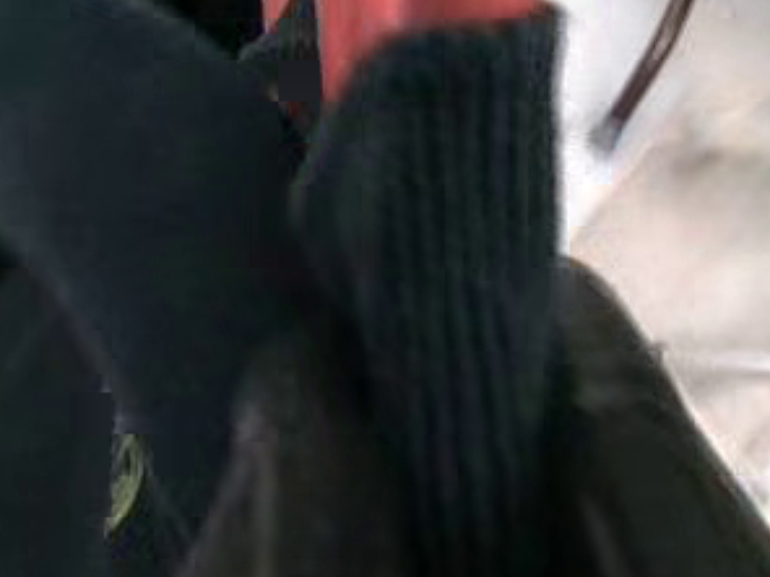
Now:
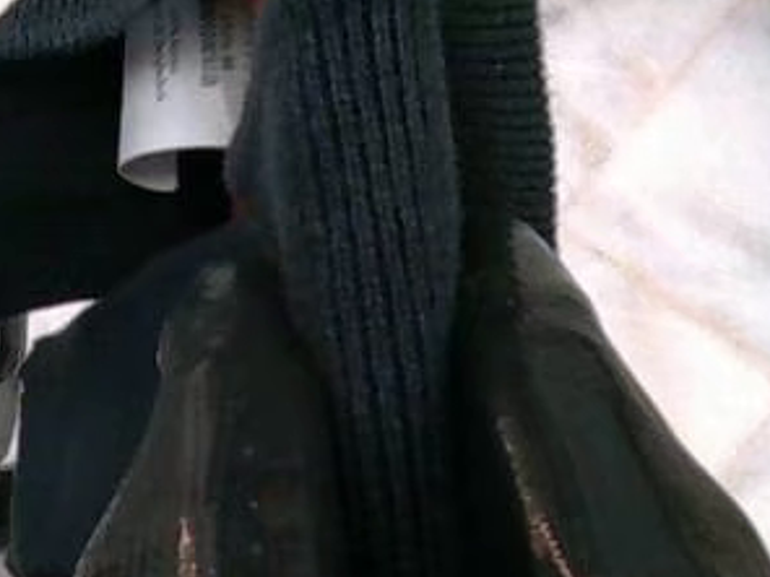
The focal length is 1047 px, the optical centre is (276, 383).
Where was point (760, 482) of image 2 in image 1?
hidden
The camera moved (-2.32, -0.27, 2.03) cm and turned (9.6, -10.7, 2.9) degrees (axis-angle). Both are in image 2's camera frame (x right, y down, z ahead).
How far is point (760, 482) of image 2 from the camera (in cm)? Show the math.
In image 1: hidden, so can't triangulate
Depth by eye ≈ 85.0 cm
